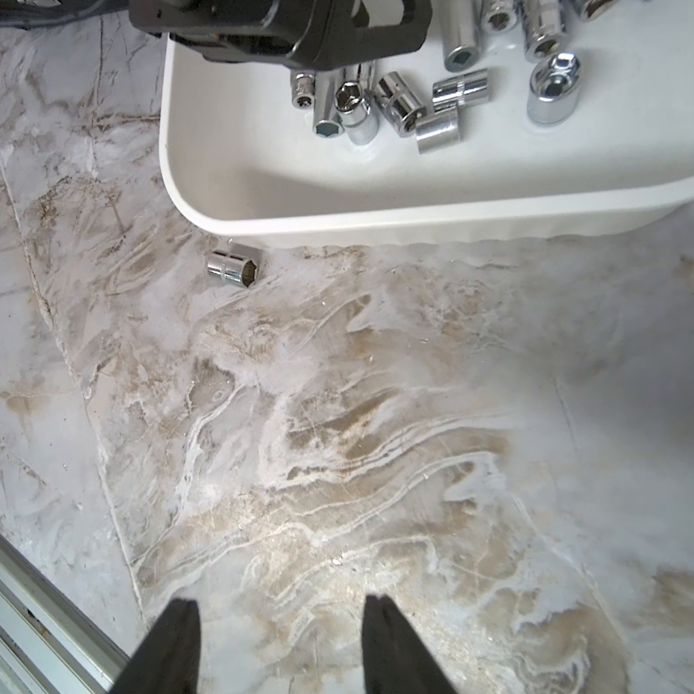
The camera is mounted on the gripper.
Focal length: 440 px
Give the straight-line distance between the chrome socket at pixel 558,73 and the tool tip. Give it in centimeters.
Roughly 22.5 cm.
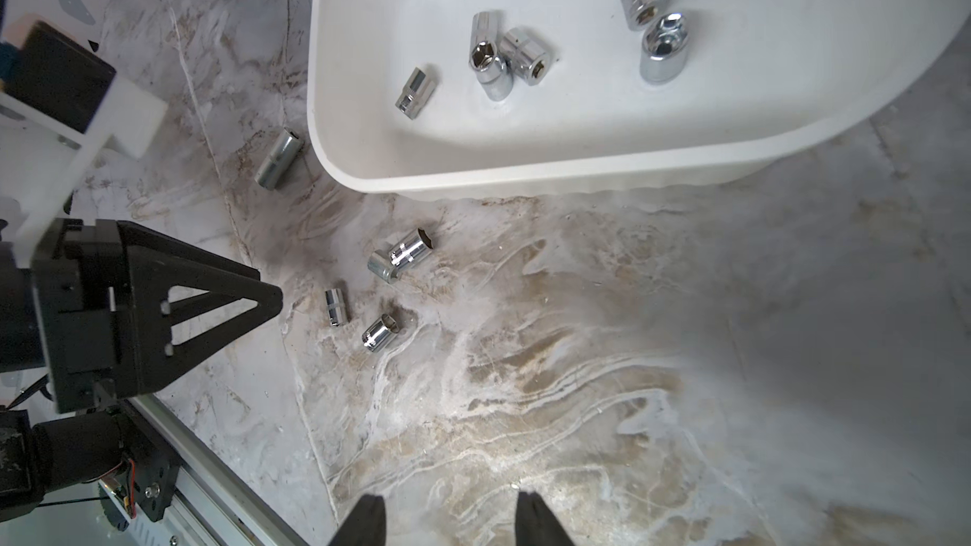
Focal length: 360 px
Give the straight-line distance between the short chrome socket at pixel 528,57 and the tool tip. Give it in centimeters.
Roughly 20.6 cm.
